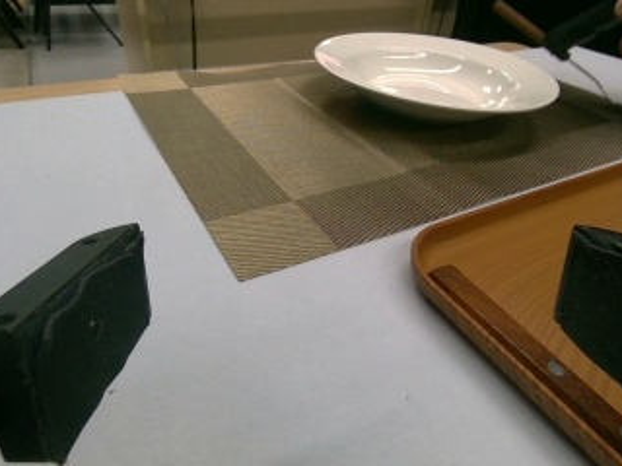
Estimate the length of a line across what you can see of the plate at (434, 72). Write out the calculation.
Real size ≈ 19.6 cm
Edge pixels: (322, 67), (558, 90)
Size in the image = √((558 - 322)² + (90 - 67)²) = 237 px
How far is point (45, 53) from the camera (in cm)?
257.5
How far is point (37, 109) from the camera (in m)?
0.329
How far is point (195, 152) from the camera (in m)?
0.292
